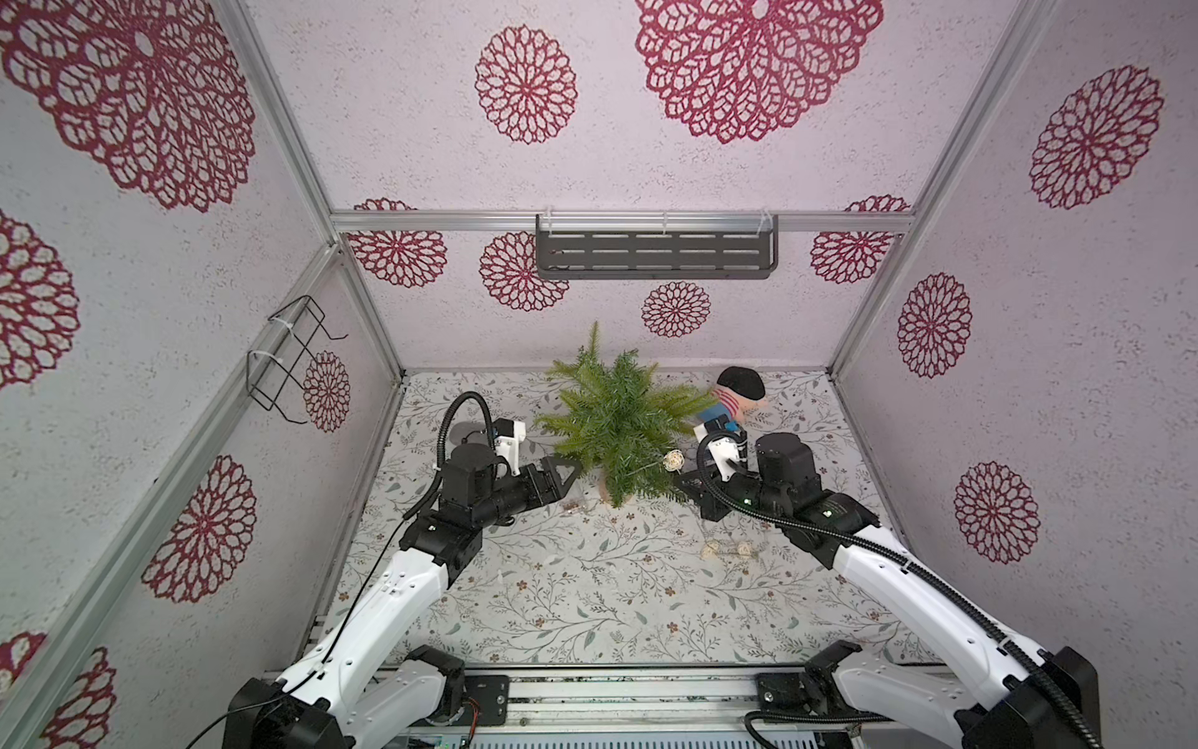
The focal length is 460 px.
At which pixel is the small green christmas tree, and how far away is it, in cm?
(620, 422), 76.9 cm
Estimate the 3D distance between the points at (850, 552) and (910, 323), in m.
0.720
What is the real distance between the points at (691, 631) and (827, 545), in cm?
38.0
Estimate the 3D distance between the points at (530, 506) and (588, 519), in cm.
29.4
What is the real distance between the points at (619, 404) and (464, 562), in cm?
34.2
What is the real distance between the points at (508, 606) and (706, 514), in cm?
42.3
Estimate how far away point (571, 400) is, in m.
0.792
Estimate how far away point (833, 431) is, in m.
1.118
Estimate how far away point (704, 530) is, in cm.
94.9
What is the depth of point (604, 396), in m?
0.740
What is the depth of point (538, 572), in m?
0.897
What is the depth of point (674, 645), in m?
0.816
